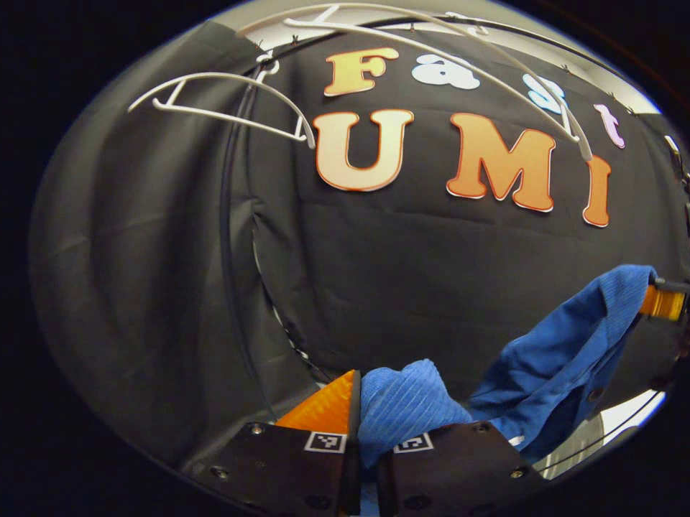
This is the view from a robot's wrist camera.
Operator: Estimate the distance that separates the black cloth wall near (413, 273) and the spot at pixel (443, 279). Measure in centimeters.
Robot: 9.4 centimeters
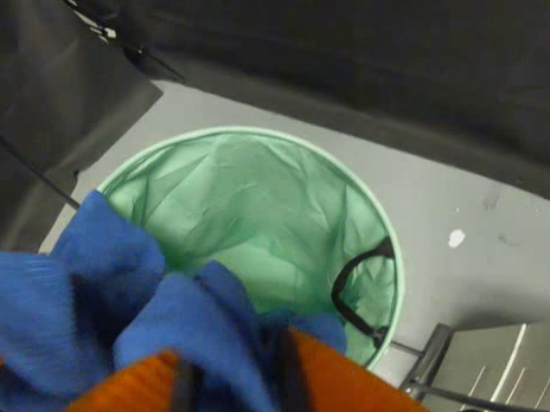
Operator: Estimate the distance that separates the spot at pixel (160, 37) and the spot at pixel (336, 81). Measure in centimeters.
Robot: 42.4 centimeters
